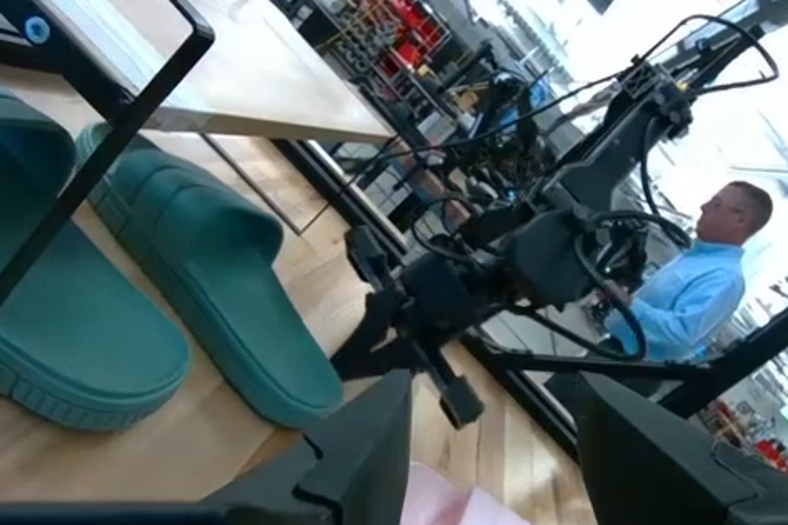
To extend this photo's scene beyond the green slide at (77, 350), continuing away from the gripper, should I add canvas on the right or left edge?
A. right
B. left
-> B
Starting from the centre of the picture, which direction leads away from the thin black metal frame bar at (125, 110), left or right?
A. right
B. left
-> A
